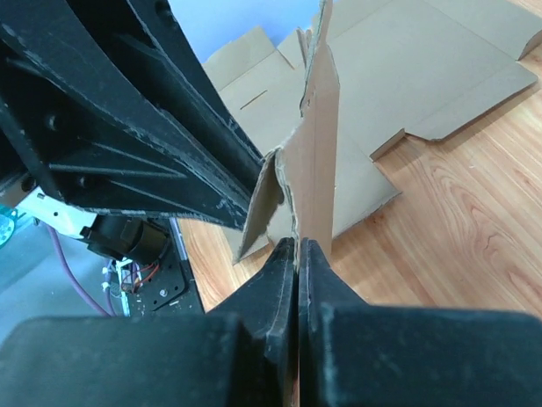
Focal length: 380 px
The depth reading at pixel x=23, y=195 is 0.148 meters.
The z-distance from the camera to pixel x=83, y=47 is 0.104 meters.
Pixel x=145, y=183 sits 0.151 meters from the camera.
